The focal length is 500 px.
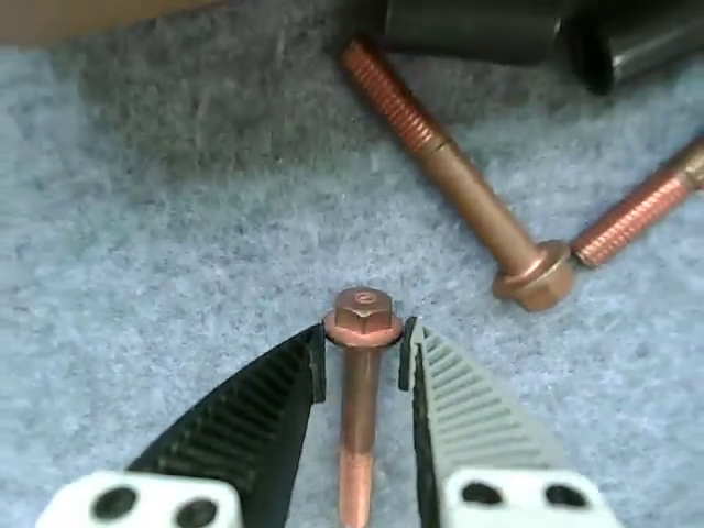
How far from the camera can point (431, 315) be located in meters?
0.127

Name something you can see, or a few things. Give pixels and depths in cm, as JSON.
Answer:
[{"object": "bolt", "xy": [362, 319], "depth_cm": 11.2}, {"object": "loose sleeves", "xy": [473, 26], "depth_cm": 8.9}]

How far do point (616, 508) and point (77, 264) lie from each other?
0.166m

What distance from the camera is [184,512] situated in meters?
0.070

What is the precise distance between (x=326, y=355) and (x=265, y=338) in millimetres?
17

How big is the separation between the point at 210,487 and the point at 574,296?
9.6 centimetres

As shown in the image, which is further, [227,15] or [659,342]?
[659,342]

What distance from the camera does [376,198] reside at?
0.117 meters

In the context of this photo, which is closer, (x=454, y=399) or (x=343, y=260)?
(x=454, y=399)

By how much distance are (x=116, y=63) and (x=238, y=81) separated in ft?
0.088

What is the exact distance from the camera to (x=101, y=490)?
0.071m

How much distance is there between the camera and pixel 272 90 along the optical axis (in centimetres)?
11.0

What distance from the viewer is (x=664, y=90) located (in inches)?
4.27

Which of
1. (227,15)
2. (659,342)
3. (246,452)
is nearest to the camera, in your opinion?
(246,452)

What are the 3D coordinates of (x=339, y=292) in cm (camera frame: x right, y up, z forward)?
(-0.1, -0.8, 11.9)

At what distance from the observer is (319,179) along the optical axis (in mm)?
116

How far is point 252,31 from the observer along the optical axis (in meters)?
0.106

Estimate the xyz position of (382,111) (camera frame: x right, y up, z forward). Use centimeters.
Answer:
(0.8, 3.1, 10.7)
